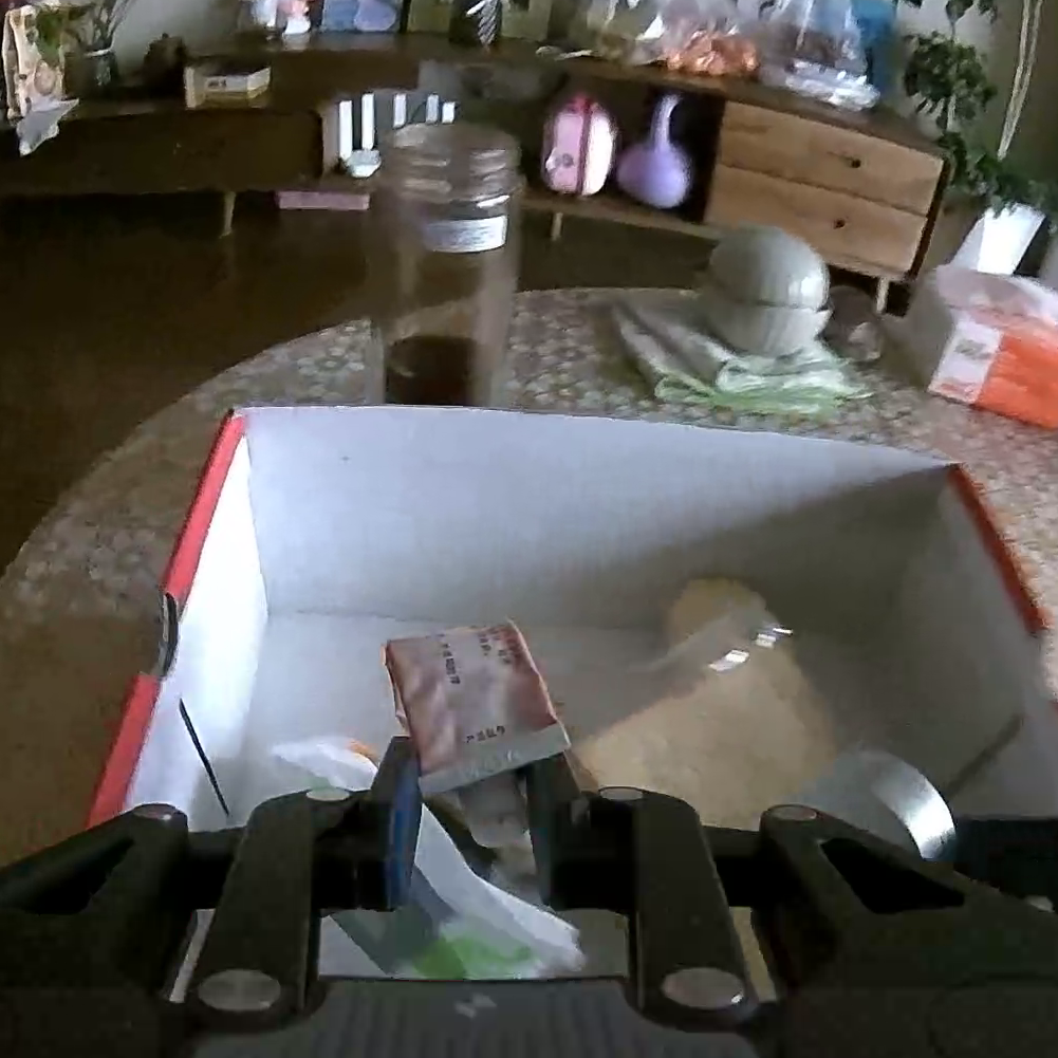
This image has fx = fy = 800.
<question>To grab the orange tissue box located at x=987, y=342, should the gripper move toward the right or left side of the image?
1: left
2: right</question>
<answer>2</answer>
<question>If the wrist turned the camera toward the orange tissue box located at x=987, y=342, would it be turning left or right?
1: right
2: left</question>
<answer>1</answer>
